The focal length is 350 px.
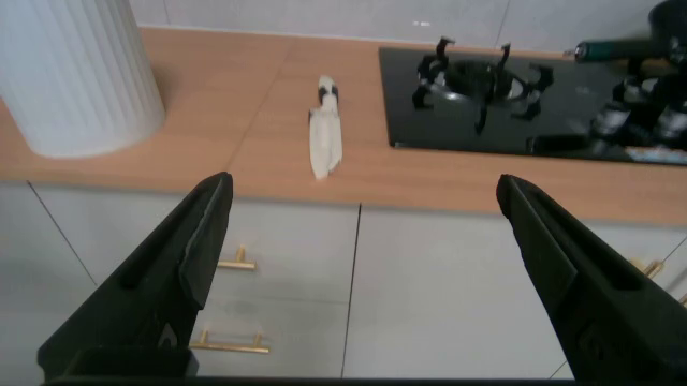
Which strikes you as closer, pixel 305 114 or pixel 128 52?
pixel 128 52

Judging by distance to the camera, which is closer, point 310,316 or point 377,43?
point 310,316

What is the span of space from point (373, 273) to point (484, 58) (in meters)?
0.551

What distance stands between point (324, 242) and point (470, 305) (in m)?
0.274

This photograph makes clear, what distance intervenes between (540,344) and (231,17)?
0.972 metres

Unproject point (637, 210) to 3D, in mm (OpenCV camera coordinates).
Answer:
(338, 19, 398)

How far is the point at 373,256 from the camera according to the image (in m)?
0.486

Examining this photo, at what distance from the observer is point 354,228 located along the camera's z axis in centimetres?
44.8

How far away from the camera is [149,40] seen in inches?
29.14

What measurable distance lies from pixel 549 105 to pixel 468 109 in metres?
0.155

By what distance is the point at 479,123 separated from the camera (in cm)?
52.5

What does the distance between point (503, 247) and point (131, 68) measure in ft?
1.651

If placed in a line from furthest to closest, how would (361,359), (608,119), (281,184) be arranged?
(361,359), (608,119), (281,184)

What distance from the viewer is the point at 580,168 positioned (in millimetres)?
454

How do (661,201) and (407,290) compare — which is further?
(407,290)

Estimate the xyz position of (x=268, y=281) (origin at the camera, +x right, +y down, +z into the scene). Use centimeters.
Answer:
(-10.9, 13.3, 53.4)

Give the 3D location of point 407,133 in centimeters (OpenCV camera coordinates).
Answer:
(9.2, -8.3, 48.7)

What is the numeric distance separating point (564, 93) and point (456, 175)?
0.384 m

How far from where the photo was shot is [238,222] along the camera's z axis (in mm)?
443

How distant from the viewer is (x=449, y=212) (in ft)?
1.364

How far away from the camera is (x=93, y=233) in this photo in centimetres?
46.4

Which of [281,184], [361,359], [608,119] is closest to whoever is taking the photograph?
[281,184]

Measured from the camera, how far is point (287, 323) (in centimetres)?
62.1
